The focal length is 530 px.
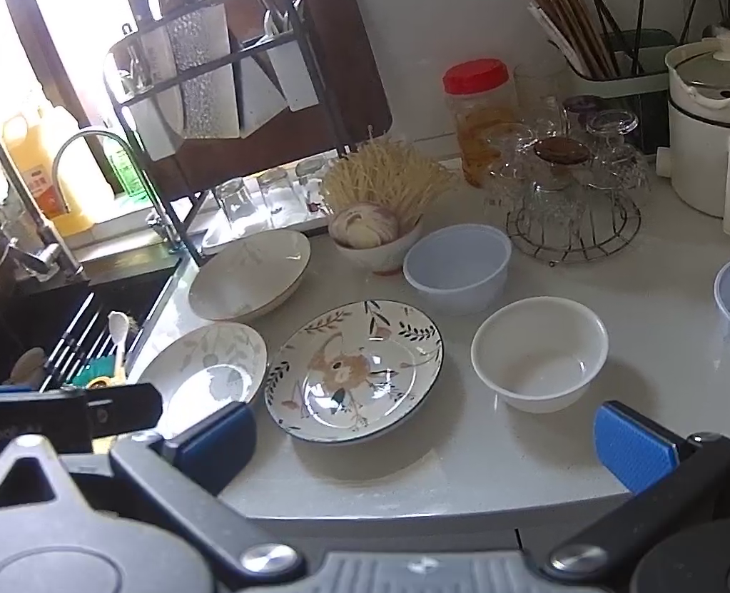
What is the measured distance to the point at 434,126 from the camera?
2.610 feet

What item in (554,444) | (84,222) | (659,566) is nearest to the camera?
(659,566)

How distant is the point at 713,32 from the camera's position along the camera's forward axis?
1.749 ft

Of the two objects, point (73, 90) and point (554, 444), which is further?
point (73, 90)

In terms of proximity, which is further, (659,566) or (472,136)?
(472,136)

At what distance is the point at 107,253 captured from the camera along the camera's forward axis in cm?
100.7

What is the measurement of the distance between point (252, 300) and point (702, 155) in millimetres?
592

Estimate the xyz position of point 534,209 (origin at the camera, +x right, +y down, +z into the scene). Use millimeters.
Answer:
(181, -94, 542)

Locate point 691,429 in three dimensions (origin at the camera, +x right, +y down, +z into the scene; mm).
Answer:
(267, 114, 368)

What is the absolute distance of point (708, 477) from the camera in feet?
0.221

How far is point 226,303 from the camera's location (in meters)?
0.716

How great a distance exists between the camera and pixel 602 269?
0.542 m

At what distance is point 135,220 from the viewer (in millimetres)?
1020

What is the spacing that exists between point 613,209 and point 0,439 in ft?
2.129

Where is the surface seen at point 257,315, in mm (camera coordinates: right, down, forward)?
(-132, 23, 643)

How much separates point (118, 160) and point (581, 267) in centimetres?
87.4

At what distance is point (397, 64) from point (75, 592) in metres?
0.791

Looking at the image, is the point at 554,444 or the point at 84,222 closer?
the point at 554,444

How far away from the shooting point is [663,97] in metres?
0.596

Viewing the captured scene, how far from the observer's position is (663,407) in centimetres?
39.4

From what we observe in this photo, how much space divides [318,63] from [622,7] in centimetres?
44.5

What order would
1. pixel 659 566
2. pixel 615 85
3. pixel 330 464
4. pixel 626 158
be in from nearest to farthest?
pixel 659 566 < pixel 330 464 < pixel 626 158 < pixel 615 85

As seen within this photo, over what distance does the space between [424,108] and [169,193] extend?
442 millimetres
